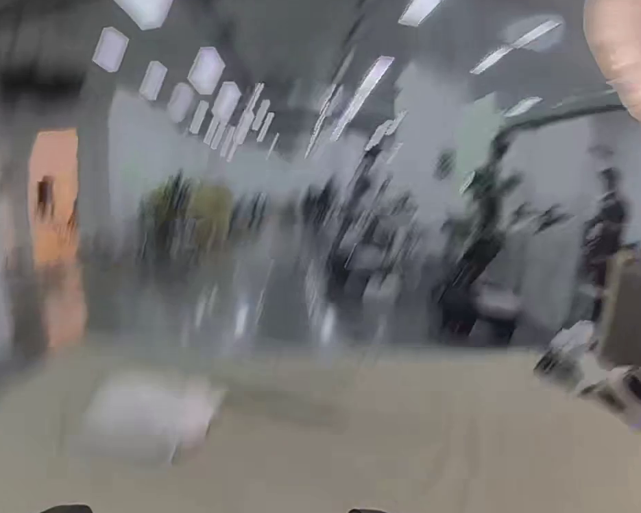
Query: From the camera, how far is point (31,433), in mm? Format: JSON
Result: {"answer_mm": 632}
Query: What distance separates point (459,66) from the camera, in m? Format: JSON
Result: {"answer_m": 6.231}
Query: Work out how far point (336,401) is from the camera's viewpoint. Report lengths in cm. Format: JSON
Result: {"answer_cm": 90.2}
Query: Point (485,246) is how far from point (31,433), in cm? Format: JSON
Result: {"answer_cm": 302.7}
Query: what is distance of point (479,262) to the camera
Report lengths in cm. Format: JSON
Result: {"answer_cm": 295.8}
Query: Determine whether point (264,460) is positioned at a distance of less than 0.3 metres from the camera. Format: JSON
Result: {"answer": false}
